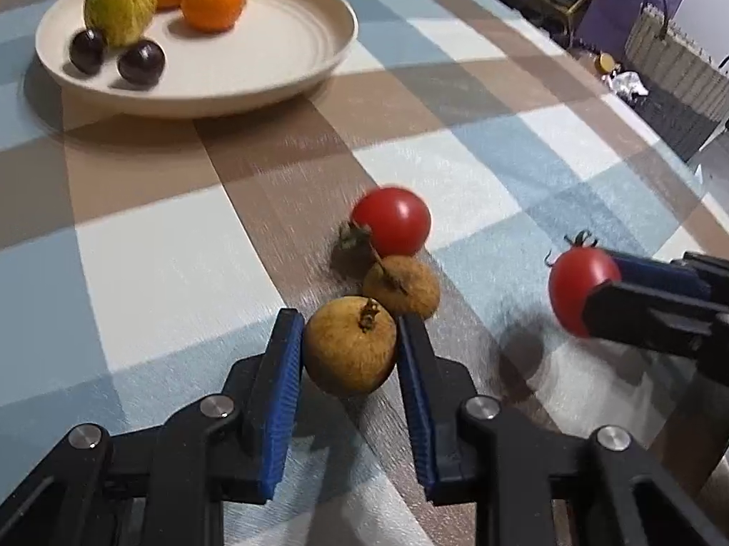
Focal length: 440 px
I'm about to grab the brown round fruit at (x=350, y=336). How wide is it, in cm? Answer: I'd say 2.5 cm.
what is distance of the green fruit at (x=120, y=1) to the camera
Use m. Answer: Close to 0.199 m.
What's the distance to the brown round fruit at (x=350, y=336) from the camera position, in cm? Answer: Looks like 11.2 cm.
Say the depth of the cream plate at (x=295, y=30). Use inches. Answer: The depth is 10.9 in.
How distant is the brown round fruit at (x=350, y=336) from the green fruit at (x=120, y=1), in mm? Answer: About 213 mm, straight-line.
